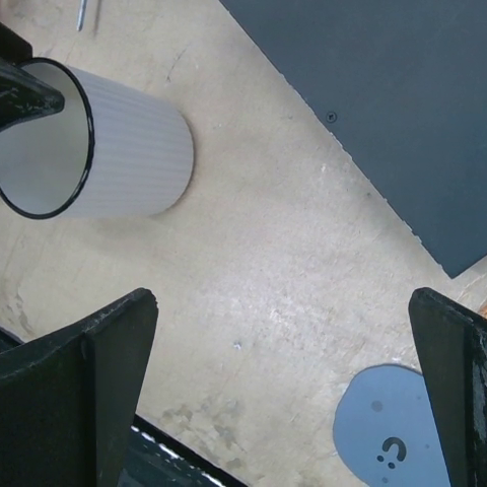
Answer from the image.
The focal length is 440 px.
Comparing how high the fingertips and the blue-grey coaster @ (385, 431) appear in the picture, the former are higher.
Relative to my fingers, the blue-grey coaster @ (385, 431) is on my right.
